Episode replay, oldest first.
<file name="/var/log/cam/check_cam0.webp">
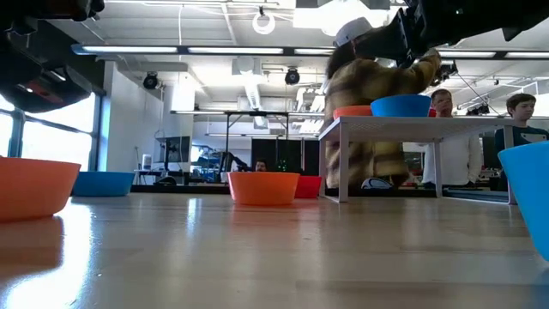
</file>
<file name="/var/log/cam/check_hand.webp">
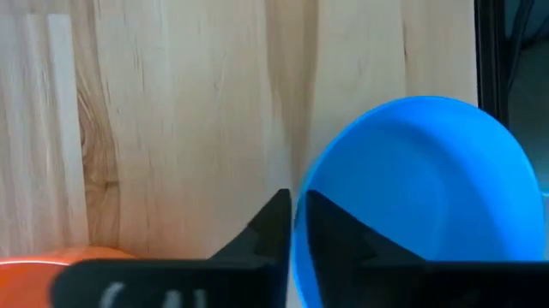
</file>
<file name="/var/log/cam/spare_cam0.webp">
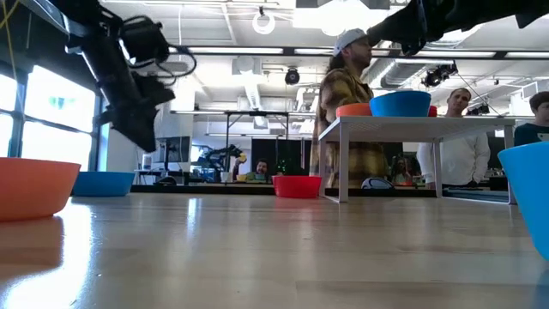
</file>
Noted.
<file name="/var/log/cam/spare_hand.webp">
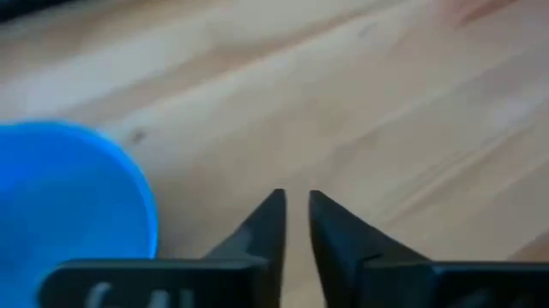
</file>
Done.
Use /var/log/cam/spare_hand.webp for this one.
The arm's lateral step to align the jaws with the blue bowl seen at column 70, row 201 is 0.147 meters to the left.
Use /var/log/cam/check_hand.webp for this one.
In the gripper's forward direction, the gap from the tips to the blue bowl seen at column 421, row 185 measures 0.021 meters.
